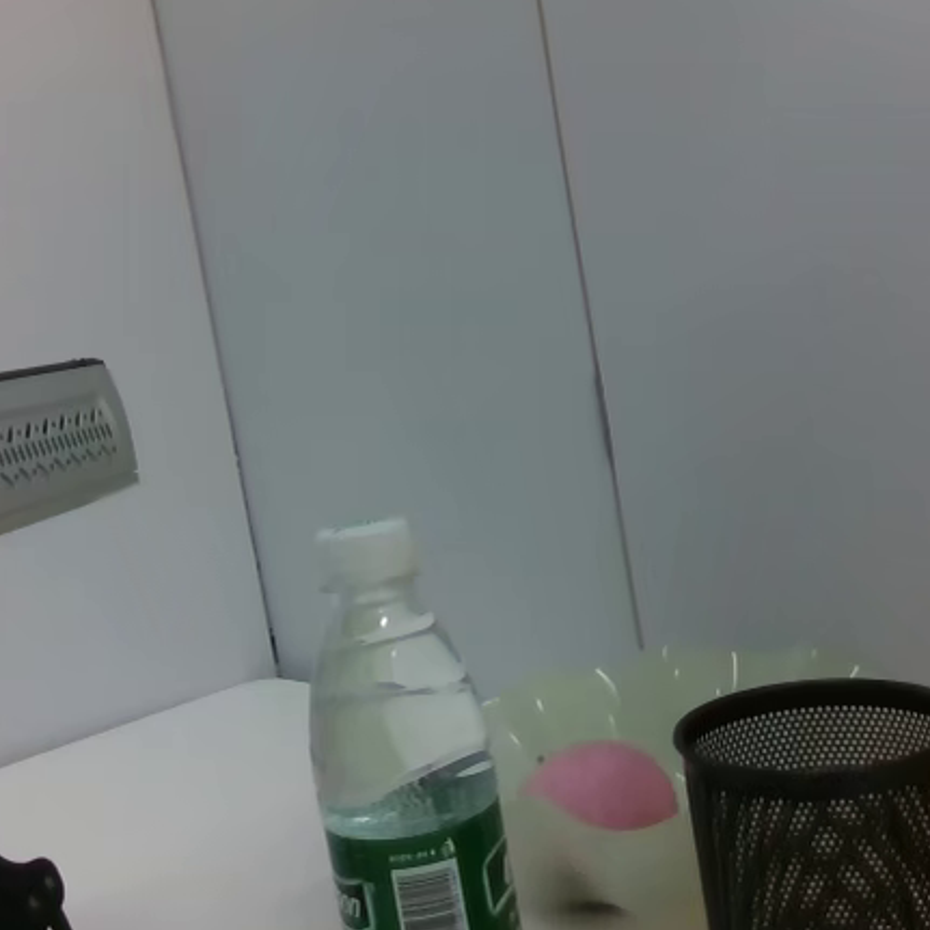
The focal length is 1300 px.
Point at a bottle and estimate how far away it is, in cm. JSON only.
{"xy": [411, 788], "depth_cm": 41.0}
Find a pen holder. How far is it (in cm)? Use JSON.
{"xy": [829, 829], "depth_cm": 34.9}
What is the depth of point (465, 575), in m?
0.810
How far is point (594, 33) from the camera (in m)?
0.644
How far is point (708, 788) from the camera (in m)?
0.369
